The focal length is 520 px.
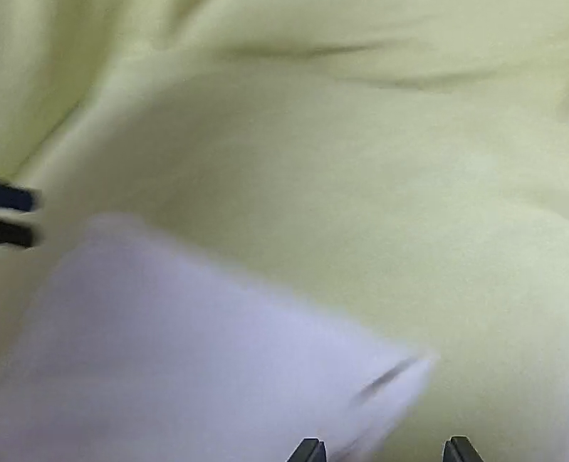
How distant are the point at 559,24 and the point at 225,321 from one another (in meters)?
0.325

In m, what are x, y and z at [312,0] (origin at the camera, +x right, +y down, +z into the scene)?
(0.021, -0.252, 0.541)

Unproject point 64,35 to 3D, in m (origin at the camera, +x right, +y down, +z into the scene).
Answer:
(-0.268, -0.241, 0.573)

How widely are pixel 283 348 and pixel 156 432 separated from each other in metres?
0.077

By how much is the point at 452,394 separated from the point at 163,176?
0.297 metres

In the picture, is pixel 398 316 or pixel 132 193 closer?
pixel 398 316

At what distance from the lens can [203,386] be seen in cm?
25.0

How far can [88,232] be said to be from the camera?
412 millimetres

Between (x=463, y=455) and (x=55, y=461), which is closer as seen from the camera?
(x=463, y=455)

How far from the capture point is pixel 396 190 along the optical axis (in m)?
0.293

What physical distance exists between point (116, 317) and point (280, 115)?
192 millimetres

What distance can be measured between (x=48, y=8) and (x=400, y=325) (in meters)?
0.550

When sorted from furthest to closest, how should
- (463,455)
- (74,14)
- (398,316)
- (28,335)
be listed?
(74,14) > (28,335) > (398,316) > (463,455)

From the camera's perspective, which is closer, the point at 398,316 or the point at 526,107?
the point at 398,316

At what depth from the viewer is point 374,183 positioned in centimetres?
30.4

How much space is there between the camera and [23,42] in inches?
21.04

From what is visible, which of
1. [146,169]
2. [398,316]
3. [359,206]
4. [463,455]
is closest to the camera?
[463,455]

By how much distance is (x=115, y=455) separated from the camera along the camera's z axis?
248 millimetres

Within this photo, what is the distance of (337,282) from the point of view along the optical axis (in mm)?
264

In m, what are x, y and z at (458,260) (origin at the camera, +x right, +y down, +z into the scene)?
(0.082, 0.013, 0.244)

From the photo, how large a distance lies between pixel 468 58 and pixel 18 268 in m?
0.414

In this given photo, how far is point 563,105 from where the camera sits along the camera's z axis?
0.966 feet

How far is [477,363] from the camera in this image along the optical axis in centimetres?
20.7
